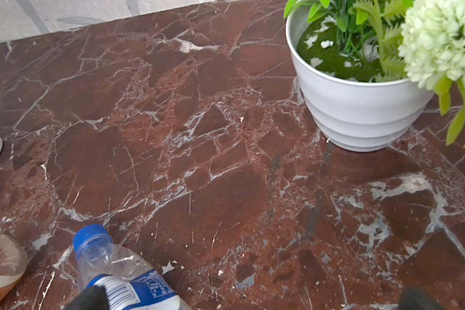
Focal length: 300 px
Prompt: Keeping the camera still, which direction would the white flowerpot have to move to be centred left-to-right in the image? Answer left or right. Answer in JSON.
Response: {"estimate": "left"}

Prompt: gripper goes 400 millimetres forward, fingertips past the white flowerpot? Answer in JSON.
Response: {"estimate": true}

